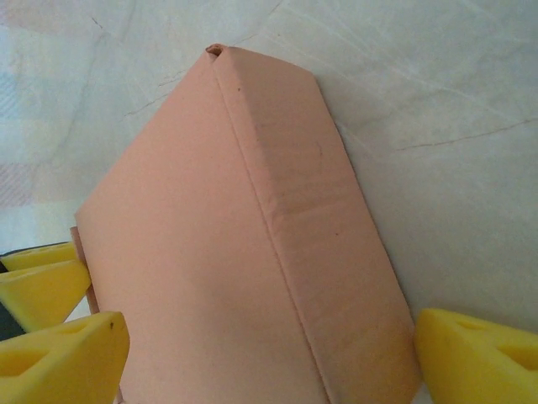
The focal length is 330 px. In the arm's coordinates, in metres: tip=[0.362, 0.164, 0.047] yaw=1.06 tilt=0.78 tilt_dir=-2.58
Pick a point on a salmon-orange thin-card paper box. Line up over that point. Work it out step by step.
Salmon-orange thin-card paper box: pixel (230, 240)
Where the gripper would land: (270, 327)
Error right in the picture ≈ -0.007 m
Error up in the picture ≈ 0.026 m
Picture right, in the arm's axes = (cos(yaw), sin(yaw)) = (cos(1.06), sin(1.06)) = (0.489, 0.872)
Picture up, in the arm's axes = (-sin(yaw), cos(yaw)) = (-0.872, 0.489)
Move = error right × picture right + error up × picture up = -0.007 × (0.489, 0.872) + 0.026 × (-0.872, 0.489) = (-0.026, 0.007) m
New position = tip + move = (0.362, 0.164) + (-0.026, 0.007) = (0.336, 0.171) m
Length of the move = √((-0.026)² + 0.007²) = 0.027 m
Lined up before the move (within 0.02 m)? 0.027 ≥ 0.02, so no
